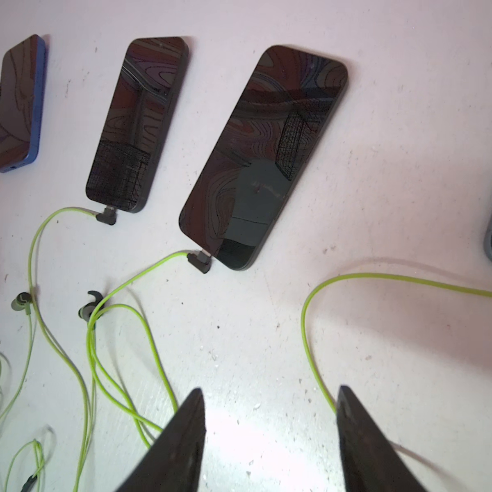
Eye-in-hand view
How far does the hand have to reach forward to get level with the blue phone? I need it in cm. A rough figure will do.
Answer:
30
Which way and how far, horizontally and vertically, to line the fingers up with the blue phone? I need it in cm. A rough figure will do.
Answer:
left: 30 / up: 10
